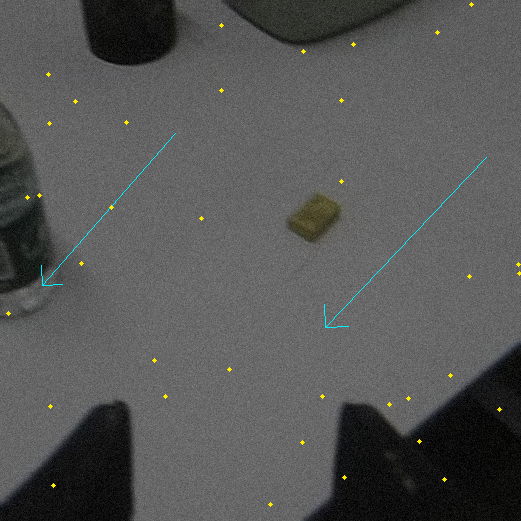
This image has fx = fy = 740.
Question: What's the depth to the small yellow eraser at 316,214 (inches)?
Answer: 19.2 inches

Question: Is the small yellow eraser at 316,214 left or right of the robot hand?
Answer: Right

